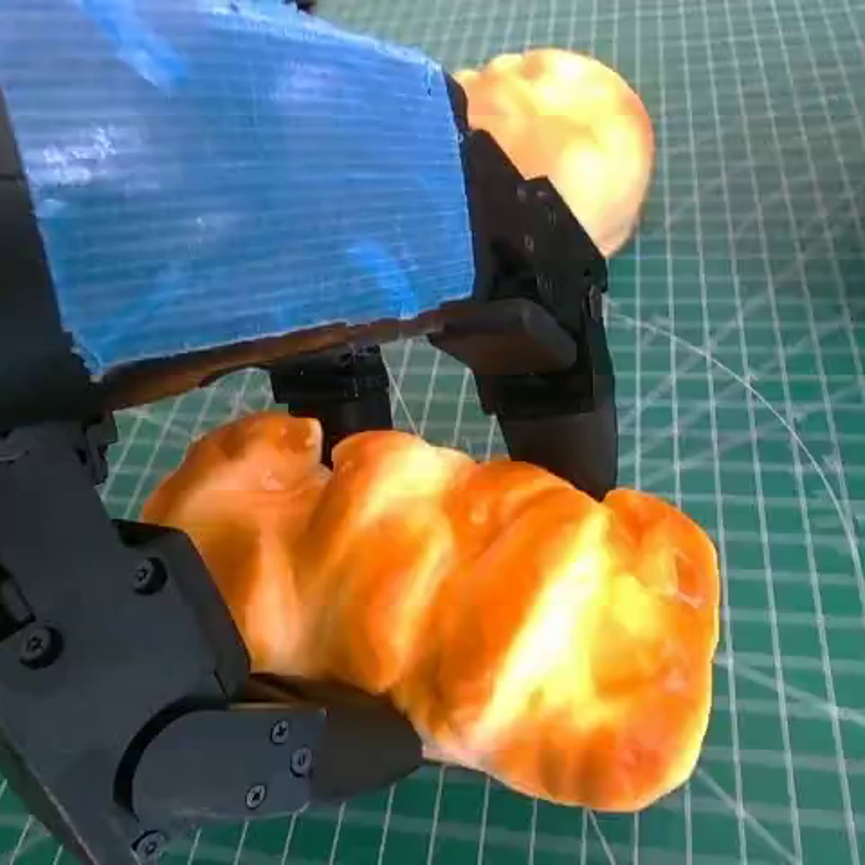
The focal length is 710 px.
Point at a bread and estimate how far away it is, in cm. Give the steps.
Location: (566, 118)
Opposite edges: (500, 56), (645, 197)
Size in pixels = √((645 - 500)² + (197 - 56)²) = 202 px
True size ≈ 6.1 cm
Depth = focal length × true size / size in pixels = 710 × 6.1 / 202 = 21.4 cm
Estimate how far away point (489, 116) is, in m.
0.202
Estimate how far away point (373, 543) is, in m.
0.112
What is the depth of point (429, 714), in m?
0.105
